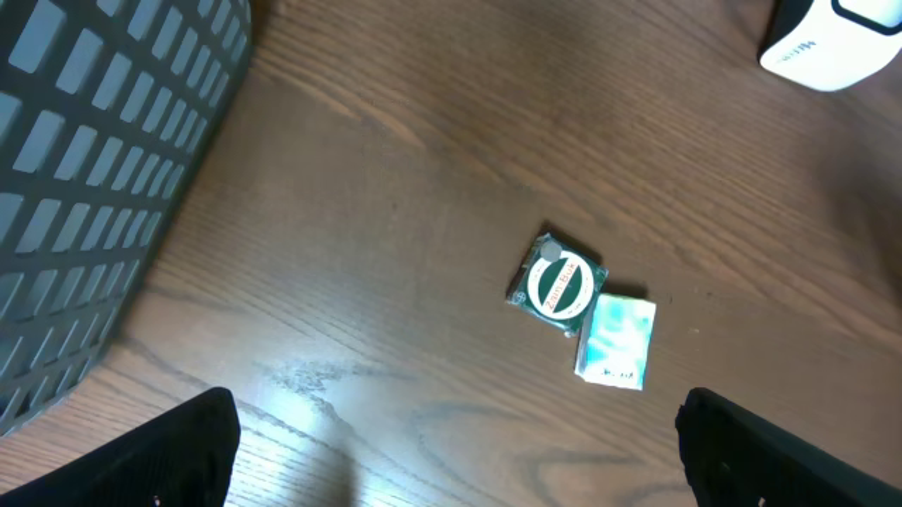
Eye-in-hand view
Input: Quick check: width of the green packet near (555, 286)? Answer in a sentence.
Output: It's about 6.7cm across.
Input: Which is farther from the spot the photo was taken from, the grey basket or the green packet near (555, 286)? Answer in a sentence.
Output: That would be the green packet.
